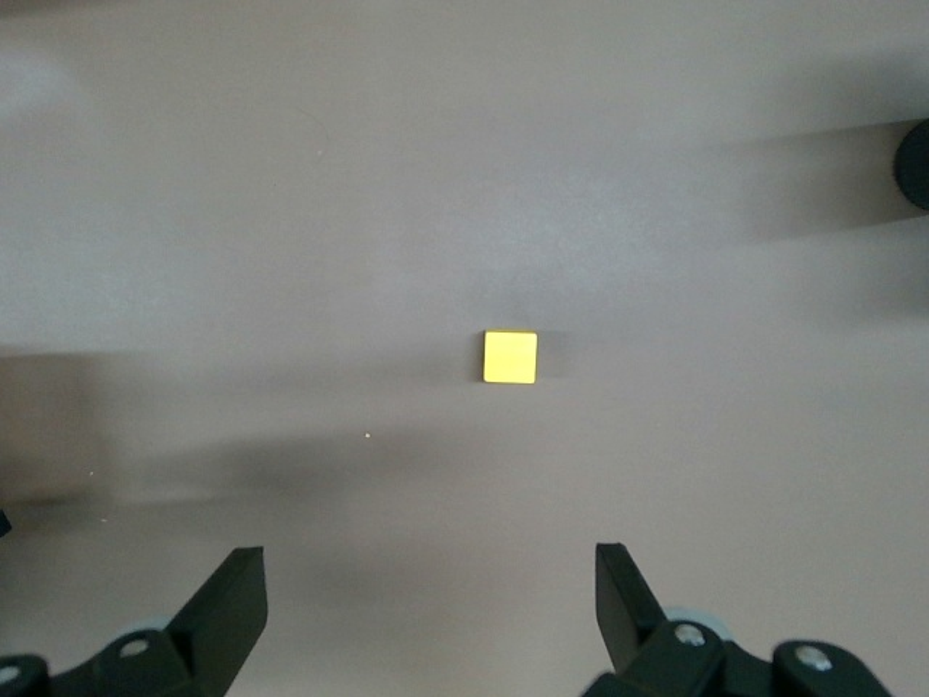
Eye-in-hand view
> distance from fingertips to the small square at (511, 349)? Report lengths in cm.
Around 38.9 cm, I'd say.
